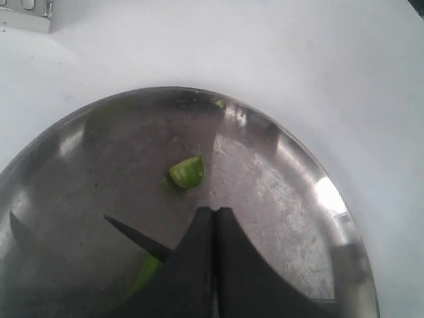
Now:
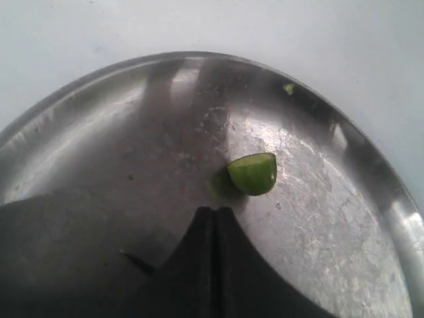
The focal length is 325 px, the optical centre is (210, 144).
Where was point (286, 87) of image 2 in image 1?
[217, 102]
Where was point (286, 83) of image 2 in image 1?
[217, 99]
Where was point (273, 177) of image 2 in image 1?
[201, 174]
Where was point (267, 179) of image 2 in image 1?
[195, 176]
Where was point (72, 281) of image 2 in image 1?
[59, 256]
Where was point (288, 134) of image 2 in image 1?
[223, 138]
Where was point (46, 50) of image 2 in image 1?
[29, 103]
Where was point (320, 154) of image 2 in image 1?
[251, 149]
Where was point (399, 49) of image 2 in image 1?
[341, 44]
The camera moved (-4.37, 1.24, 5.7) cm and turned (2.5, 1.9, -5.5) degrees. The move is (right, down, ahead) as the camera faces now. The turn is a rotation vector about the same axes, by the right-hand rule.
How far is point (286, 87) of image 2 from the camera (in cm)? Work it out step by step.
Match in image 1: (217, 102)
Lens distortion: small
Corrected for the turn = (217, 102) rotated by (-2.5, -1.9, 5.5) degrees = (210, 117)
Parallax in x = 210 - 286 = -76 px
Pixels from centre = 210 - 210 = 0 px
Depth = (focal length * move right - pixels from centre * move ahead) / parallax = (325 * (-4.37) - 0 * 5.7) / (-76) = (-1420.25 - 0) / (-76) = -1420.25 / (-76) = 18.7 cm
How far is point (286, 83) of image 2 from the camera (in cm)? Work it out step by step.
Match in image 1: (217, 99)
Lens distortion: small
Corrected for the turn = (217, 99) rotated by (-2.5, -1.9, 5.5) degrees = (210, 114)
Parallax in x = 210 - 286 = -76 px
Pixels from centre = 210 - 210 = 0 px
Depth = (focal length * move right - pixels from centre * move ahead) / parallax = (325 * (-4.37) - 0 * 5.7) / (-76) = (-1420.25 - 0) / (-76) = -1420.25 / (-76) = 18.7 cm
